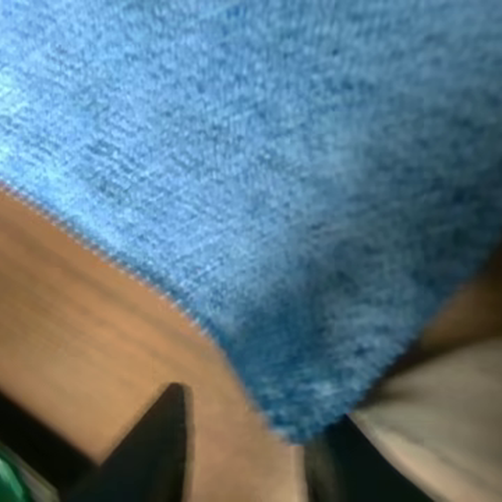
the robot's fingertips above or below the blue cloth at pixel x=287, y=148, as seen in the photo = Below.
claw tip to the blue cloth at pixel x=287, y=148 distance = 2 in.
